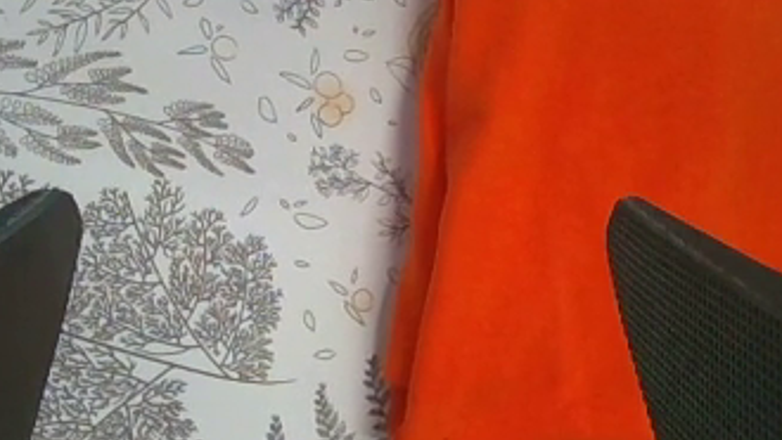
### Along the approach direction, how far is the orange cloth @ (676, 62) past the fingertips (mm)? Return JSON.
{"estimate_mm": 140}

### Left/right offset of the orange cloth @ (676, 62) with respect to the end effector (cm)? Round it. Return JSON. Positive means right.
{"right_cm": 12}

